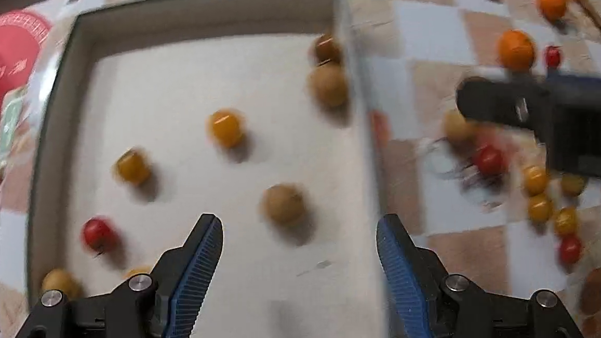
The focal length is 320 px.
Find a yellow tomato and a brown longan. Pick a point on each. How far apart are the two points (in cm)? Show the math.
Yellow tomato: at (225, 127), depth ≈ 18.0 cm
Brown longan: at (284, 204), depth ≈ 16.2 cm
Offset in the image plane ≈ 5.3 cm
Depth offset = 18.0 − 16.2 = 1.8 cm
Straight-line distance = √(offset in the image plane² + depth offset²) = √(5.3² + 1.8²) = 5.6 cm
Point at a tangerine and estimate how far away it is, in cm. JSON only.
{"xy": [515, 49], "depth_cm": 20.8}
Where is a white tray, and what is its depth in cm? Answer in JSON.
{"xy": [262, 72], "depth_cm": 21.5}
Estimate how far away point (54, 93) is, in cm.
17.5
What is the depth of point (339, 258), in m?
0.174
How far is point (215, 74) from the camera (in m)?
0.214
